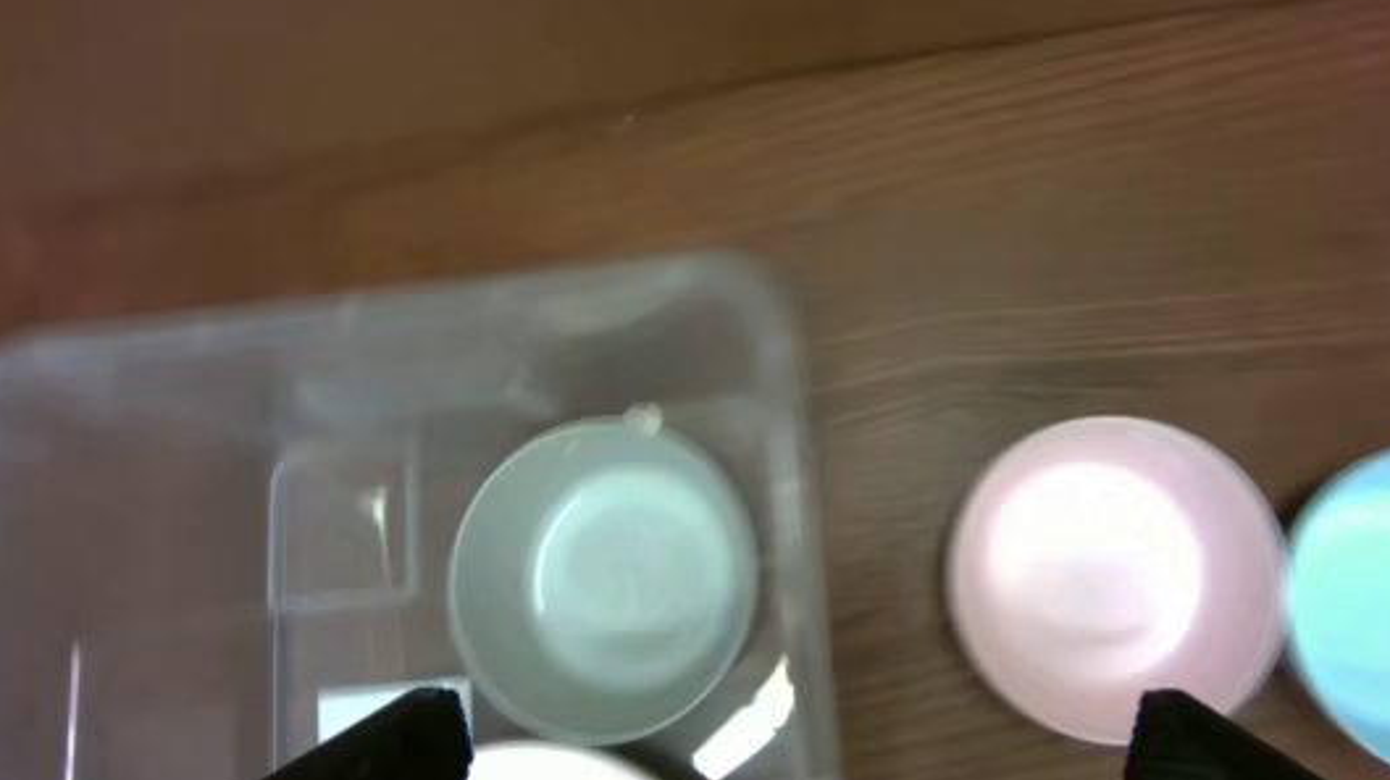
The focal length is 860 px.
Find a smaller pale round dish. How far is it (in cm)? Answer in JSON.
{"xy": [1115, 552], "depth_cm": 35.9}
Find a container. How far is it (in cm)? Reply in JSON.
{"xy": [222, 466], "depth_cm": 41.0}
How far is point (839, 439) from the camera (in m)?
0.384
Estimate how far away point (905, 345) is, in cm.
38.9
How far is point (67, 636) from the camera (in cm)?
40.6
